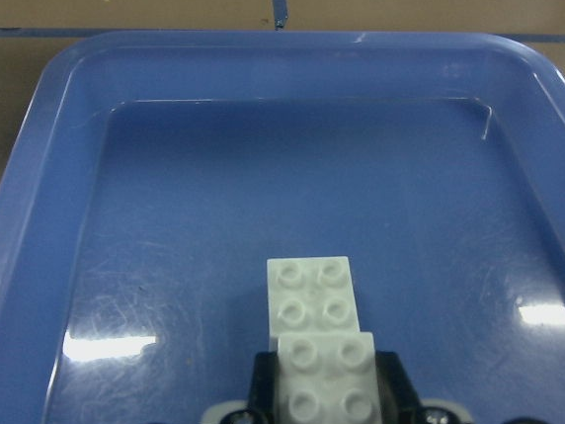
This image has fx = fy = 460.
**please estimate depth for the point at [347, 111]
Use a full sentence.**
The point at [347, 111] appears at a camera distance of 26 cm.

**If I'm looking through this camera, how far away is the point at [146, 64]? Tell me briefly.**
The camera depth at the point at [146, 64] is 25 cm.

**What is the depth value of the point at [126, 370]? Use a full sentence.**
The camera is separated from the point at [126, 370] by 17 cm.

